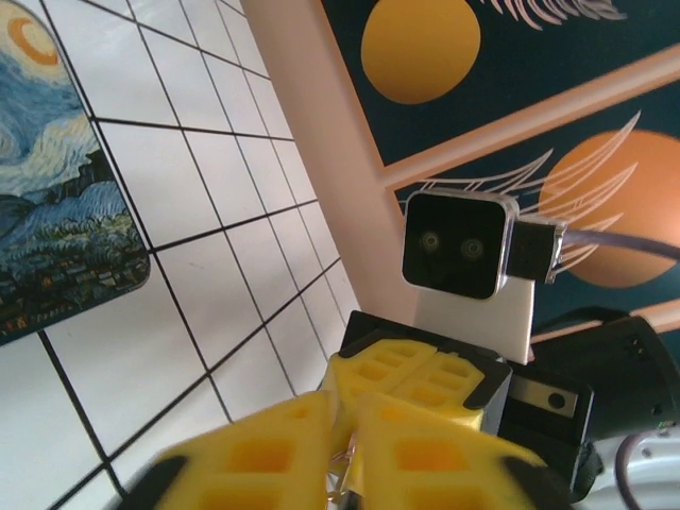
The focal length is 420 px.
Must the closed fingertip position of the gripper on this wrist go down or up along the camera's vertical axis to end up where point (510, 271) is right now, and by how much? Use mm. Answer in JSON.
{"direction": "up", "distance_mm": 28}

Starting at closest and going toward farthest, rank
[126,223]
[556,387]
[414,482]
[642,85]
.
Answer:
[414,482] → [556,387] → [126,223] → [642,85]

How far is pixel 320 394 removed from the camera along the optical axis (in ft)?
0.29

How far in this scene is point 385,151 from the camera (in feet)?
2.25

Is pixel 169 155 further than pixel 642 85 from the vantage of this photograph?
No

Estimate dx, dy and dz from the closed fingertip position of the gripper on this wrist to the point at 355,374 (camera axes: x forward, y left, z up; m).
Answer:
(0.034, -0.004, -0.001)

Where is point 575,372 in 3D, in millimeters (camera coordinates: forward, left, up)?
(211, -120, -58)

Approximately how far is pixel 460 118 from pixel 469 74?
64 mm

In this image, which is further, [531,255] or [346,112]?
[346,112]

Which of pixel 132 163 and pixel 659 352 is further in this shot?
pixel 132 163

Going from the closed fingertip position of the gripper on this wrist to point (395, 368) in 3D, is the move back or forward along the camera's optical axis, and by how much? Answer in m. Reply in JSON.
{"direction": "forward", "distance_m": 0.042}

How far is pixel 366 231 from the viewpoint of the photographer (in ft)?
2.34

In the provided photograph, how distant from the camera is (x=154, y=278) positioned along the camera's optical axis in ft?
0.97

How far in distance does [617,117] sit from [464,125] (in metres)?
0.21

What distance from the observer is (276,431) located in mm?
72

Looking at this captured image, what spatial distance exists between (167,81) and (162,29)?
0.07m

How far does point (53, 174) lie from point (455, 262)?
0.536 ft

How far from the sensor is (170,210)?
0.34m

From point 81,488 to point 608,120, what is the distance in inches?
28.16

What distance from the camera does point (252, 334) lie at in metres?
0.39

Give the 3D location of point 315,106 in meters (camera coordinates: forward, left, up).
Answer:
(0.693, 0.038, 0.249)

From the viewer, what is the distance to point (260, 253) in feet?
1.48

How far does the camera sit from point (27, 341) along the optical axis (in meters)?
0.21

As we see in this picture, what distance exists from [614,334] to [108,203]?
0.25m

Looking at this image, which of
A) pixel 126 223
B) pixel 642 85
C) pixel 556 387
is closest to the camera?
pixel 556 387

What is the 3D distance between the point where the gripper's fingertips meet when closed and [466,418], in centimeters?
3.9

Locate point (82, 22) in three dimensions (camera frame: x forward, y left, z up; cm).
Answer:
(31.2, 19.2, 17.6)
